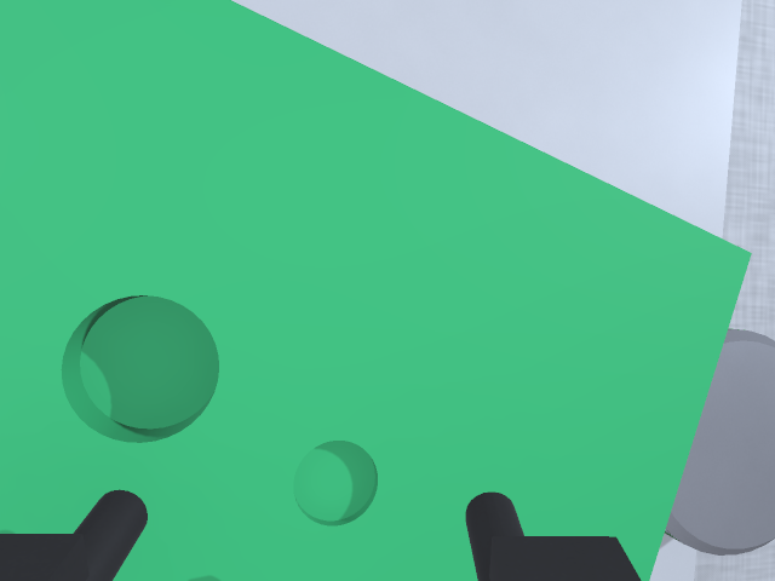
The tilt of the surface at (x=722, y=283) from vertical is 90°.
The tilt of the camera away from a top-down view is 13°.
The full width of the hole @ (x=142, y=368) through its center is 33 millimeters.
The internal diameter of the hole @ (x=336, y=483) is 20 millimeters.
